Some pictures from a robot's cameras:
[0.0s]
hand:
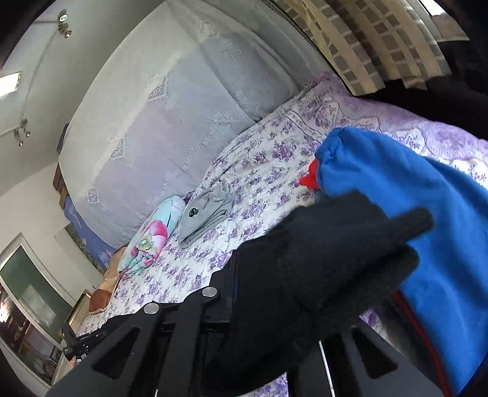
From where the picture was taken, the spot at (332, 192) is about 22.4 centimetres away.
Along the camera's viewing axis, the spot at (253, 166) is 73.1 centimetres out.
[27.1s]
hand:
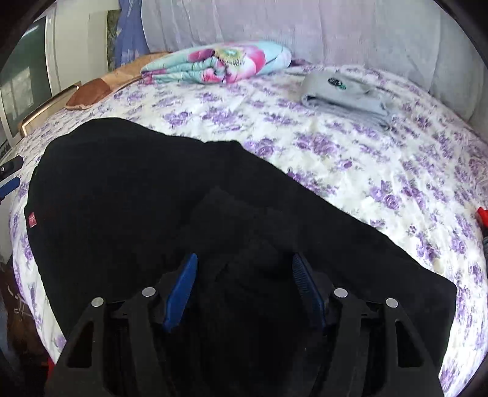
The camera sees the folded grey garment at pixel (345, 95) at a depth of 33.2 centimetres.
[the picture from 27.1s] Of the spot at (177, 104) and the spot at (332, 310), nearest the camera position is the spot at (332, 310).
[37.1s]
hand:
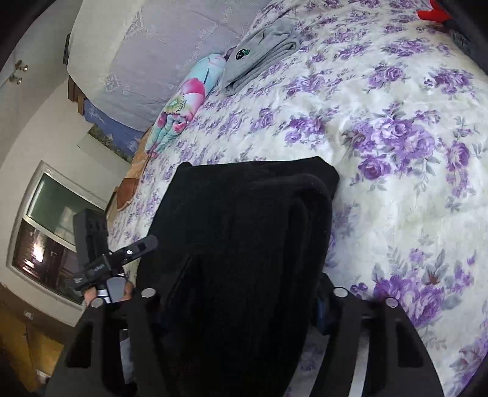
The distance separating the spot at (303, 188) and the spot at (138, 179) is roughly 96.2 centimetres.
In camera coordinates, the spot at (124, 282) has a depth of 23.4 centimetres.
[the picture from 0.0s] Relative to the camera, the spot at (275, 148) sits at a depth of 65.7 centimetres.
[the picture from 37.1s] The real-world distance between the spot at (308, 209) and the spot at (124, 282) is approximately 28.8 centimetres.
